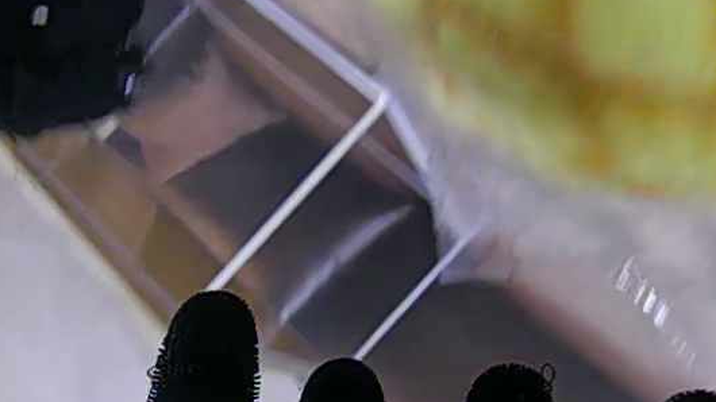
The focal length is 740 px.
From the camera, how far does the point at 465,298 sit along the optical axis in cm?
63.5

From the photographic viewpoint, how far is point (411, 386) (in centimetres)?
60.9

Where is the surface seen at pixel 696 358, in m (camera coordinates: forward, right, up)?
(0.465, 0.214, -0.101)

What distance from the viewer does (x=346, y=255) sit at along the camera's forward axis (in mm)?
699

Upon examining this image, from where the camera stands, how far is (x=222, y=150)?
829 millimetres

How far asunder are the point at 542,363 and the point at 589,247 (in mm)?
173

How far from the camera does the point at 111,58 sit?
0.273 m

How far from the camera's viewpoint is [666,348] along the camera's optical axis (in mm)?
504

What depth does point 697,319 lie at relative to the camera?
379 mm

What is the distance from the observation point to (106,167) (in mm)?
880

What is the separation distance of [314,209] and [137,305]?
208mm

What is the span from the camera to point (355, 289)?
26.59 inches

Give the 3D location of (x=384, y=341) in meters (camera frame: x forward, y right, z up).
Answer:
(0.640, 0.023, -0.125)

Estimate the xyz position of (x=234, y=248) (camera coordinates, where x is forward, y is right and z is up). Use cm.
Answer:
(74.5, -12.6, -5.0)
